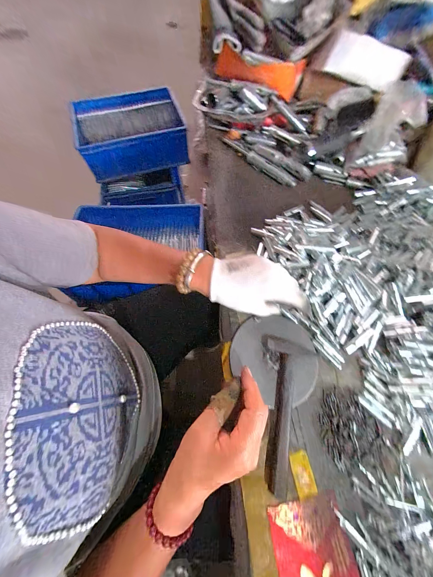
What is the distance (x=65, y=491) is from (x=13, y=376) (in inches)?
4.61

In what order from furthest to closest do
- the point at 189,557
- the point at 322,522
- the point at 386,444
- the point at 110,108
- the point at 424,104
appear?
the point at 110,108 → the point at 189,557 → the point at 424,104 → the point at 386,444 → the point at 322,522

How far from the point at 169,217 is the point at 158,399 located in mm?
547

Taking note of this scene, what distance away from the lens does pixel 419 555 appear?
0.228 metres

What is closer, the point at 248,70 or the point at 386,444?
the point at 386,444

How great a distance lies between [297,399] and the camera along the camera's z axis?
289 millimetres

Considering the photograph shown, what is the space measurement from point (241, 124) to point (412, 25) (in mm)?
345

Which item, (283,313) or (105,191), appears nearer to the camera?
(283,313)

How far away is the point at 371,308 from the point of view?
32.9cm

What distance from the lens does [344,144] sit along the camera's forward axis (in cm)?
47.7

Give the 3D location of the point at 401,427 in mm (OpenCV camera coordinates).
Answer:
(249, 187, 285)

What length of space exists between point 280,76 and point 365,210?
1.130ft

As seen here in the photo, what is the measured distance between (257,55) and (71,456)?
72.1 centimetres

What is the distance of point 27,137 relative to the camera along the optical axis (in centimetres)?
107.5

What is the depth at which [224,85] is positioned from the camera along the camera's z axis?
0.466m

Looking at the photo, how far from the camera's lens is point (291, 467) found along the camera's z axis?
26.8cm

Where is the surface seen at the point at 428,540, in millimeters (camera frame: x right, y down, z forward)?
(234, 279, 234)

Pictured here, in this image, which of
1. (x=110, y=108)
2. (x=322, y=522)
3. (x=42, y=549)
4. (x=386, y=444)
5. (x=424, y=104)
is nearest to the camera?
(x=42, y=549)

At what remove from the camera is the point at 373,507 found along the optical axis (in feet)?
0.835

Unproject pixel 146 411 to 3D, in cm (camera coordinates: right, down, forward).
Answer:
(-12.3, 21.8, 37.4)

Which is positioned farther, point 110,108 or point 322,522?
point 110,108

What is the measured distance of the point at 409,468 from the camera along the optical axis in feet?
0.886

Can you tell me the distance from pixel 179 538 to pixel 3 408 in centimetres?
21.4
